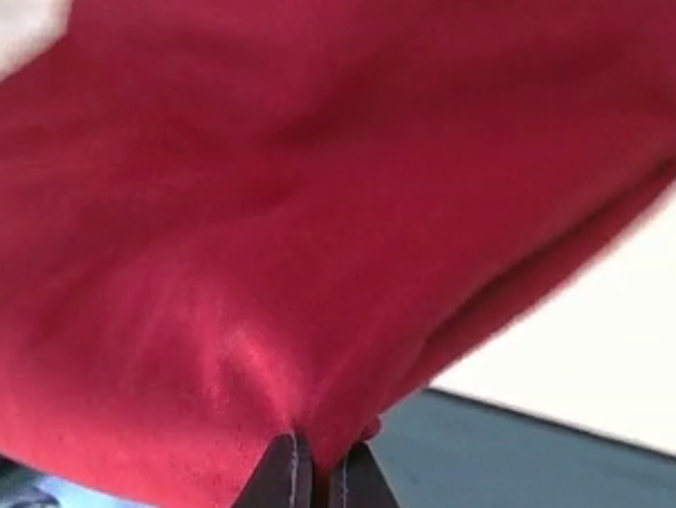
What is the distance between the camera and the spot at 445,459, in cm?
About 40.1 cm
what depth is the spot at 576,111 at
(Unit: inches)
About 9.1 in
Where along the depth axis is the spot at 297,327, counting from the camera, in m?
About 0.156 m
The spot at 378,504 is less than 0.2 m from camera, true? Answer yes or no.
Yes
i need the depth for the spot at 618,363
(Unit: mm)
About 306 mm
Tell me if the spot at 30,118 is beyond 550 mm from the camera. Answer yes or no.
No
